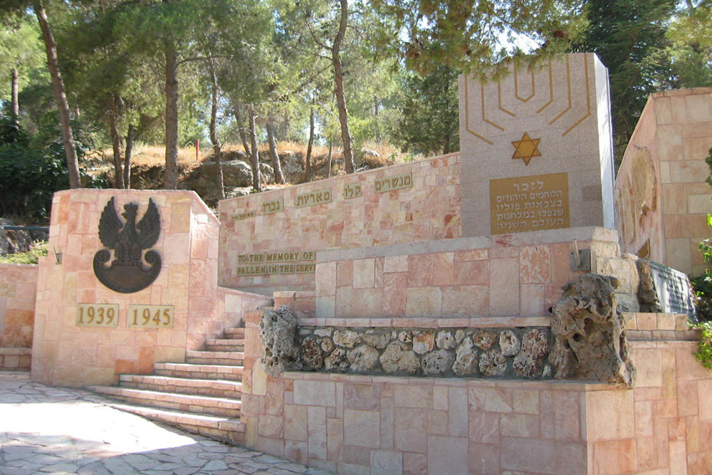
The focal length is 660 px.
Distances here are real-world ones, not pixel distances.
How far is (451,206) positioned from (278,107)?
1025 centimetres

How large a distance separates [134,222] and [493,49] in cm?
524

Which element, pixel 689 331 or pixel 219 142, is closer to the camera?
pixel 689 331

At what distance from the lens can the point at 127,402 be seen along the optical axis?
809 centimetres

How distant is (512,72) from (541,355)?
15.3 feet

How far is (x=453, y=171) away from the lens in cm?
1144

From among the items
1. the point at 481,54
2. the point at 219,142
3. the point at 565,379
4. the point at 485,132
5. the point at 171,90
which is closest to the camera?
the point at 565,379

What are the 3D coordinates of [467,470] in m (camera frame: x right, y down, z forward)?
(0.86, 1.80, 5.11)

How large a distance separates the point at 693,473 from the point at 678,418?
483mm

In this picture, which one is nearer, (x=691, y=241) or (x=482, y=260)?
(x=482, y=260)

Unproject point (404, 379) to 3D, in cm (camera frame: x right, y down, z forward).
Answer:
(40, 119, 555)

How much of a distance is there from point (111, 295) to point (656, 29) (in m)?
16.5

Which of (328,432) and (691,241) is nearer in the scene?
(328,432)

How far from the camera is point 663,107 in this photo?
9609mm

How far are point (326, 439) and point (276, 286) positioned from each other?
788cm

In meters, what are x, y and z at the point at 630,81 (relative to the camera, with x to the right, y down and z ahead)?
(7.53, -4.28, 18.14)

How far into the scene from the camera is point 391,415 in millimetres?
5594

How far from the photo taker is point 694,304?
23.6 ft

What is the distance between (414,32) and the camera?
7336 millimetres

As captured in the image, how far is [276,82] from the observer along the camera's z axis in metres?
17.4

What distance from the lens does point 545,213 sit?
26.9 ft

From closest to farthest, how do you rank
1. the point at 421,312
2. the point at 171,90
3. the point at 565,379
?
the point at 565,379
the point at 421,312
the point at 171,90

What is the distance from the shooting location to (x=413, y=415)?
547 cm
